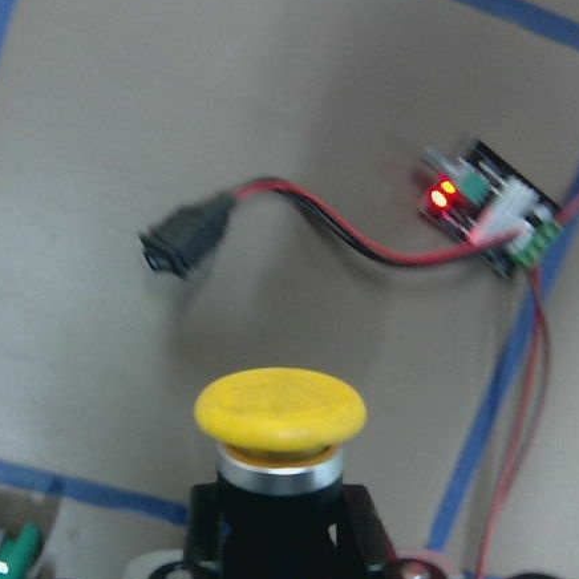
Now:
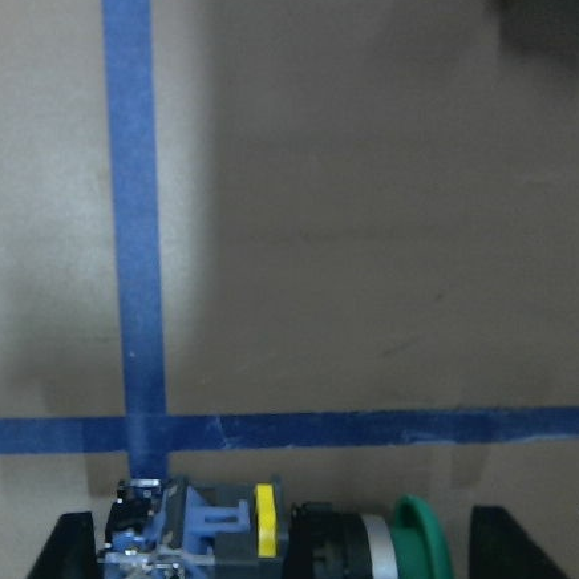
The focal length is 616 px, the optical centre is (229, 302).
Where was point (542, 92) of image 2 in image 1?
[156, 313]
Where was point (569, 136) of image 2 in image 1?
[167, 339]
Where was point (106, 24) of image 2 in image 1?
out of view
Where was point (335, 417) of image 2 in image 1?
[3, 464]
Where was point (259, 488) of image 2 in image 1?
out of view
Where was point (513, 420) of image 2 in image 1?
[113, 495]
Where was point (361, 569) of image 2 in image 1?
out of view
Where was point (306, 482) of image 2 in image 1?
out of view
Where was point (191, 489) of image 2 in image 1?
out of view
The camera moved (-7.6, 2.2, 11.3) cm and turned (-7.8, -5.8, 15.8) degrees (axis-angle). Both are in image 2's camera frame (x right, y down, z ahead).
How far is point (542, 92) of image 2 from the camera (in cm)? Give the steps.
In image 1: (156, 313)
Lens distortion: small
With the camera's turn undone = (156, 313) rotated by (7.8, 5.8, -15.8) degrees = (212, 241)
Disparity in x = 212 - 542 = -330 px
Pixels from centre = 212 - 229 = -17 px
Depth = (focal length * move right - pixels from centre * move ahead) / disparity = (616 * (-7.6) - (-17) * 11.3) / (-330) = (-4681.6 - (-192.1)) / (-330) = -4489.5 / (-330) = 13.6 cm
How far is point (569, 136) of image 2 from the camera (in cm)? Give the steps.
In image 1: (167, 339)
Lens distortion: small
With the camera's turn undone = (167, 339) rotated by (7.8, 5.8, -15.8) degrees = (230, 263)
Disparity in x = 230 - 569 = -339 px
Pixels from centre = 230 - 229 = 1 px
Depth = (focal length * move right - pixels from centre * move ahead) / disparity = (616 * (-7.6) - 1 * 11.3) / (-339) = (-4681.6 - 11.3) / (-339) = -4692.9 / (-339) = 13.8 cm
